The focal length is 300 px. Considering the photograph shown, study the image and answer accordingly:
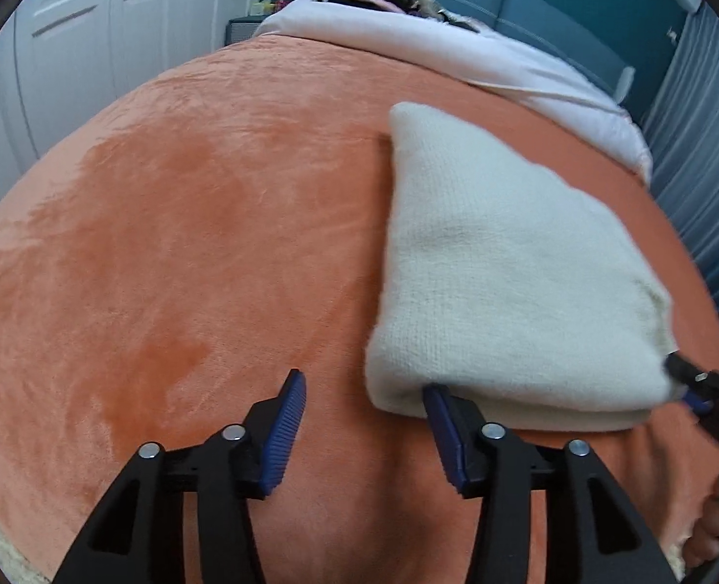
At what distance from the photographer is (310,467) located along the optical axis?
11.6 cm

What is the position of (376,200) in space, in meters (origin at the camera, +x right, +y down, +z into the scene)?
(0.013, -0.072, 0.230)

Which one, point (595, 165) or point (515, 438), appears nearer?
point (515, 438)

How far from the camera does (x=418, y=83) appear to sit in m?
0.512

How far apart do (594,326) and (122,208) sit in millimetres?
326

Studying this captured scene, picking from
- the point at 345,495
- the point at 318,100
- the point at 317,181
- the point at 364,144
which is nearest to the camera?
the point at 345,495

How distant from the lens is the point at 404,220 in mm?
165

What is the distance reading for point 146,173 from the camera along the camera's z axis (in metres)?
0.194

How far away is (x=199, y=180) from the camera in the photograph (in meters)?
0.201

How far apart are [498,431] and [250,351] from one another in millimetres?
116

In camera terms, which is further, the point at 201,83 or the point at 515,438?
the point at 201,83

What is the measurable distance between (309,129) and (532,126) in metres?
0.636

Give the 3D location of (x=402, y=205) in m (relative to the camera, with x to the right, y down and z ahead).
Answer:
(0.026, -0.052, 0.176)

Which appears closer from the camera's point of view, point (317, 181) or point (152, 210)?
point (152, 210)

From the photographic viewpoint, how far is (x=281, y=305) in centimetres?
15.9

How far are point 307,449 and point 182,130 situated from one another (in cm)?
31.0

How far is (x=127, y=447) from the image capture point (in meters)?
0.095

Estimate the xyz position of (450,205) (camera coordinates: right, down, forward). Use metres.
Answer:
(0.049, -0.047, 0.154)

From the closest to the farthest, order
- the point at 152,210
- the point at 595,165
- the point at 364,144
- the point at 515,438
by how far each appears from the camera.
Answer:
the point at 515,438, the point at 152,210, the point at 364,144, the point at 595,165

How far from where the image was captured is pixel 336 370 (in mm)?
145

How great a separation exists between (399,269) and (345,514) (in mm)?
117

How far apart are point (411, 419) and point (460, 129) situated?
0.715ft

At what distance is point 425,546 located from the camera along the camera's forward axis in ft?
0.333
